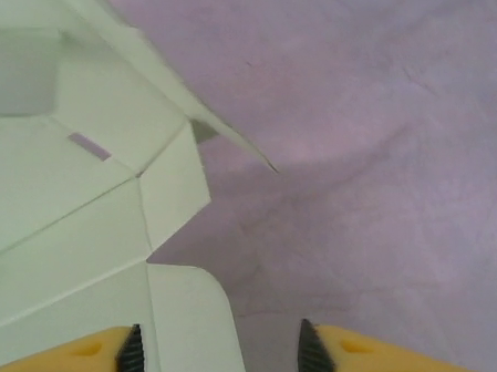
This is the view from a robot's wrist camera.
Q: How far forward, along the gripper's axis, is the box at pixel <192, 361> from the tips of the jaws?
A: 0.043 meters in the pointing direction.
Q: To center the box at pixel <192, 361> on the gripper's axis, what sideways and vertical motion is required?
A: Move the gripper 0.010 meters to the left and 0.051 meters down.
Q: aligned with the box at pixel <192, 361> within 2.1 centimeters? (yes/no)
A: No
